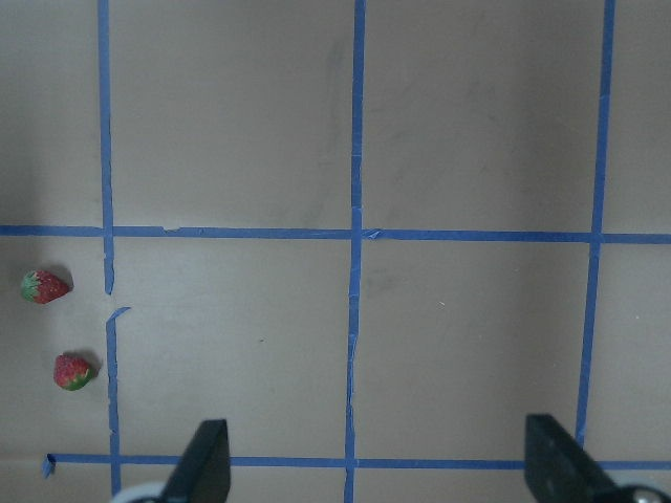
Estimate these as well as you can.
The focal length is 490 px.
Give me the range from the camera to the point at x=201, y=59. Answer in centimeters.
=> Somewhere near 46.2 centimeters.
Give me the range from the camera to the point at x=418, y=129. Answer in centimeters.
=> Somewhere near 47.0 centimeters.
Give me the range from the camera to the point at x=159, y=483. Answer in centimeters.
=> Somewhere near 50.7 centimeters.
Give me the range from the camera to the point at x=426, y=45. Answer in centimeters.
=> Somewhere near 46.1 centimeters.
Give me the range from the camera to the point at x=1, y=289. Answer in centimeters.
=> Somewhere near 48.6 centimeters.
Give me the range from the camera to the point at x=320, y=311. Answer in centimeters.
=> Somewhere near 48.9 centimeters.
